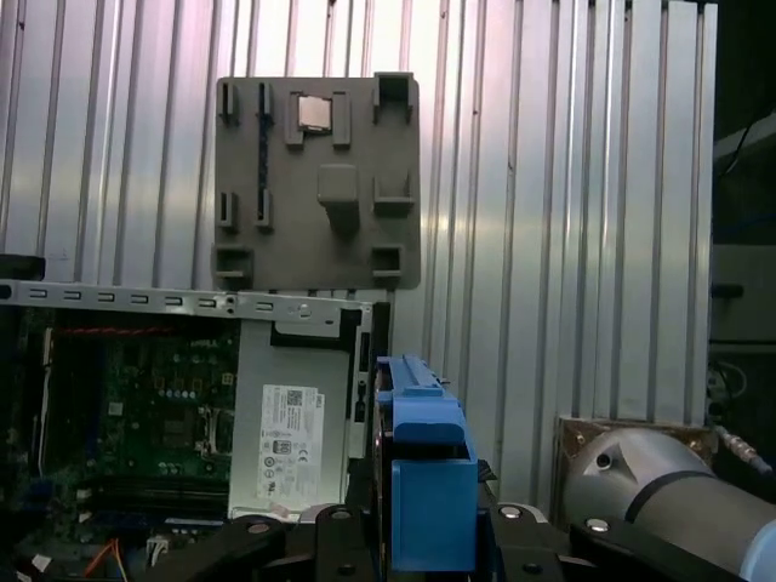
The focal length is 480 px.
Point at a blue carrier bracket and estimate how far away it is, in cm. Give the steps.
Position in the image: (432, 484)
Edges: (392, 466), (477, 460)
Apparent span = √((477 − 392)² + (466 − 460)²) = 85 px
Real span ≈ 2.1 cm
Distance = focal length × real span / apparent span = 480 × 2.1 / 85 = 11.9 cm
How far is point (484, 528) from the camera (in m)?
0.115
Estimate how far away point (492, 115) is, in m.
0.508
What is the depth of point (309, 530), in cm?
11.2
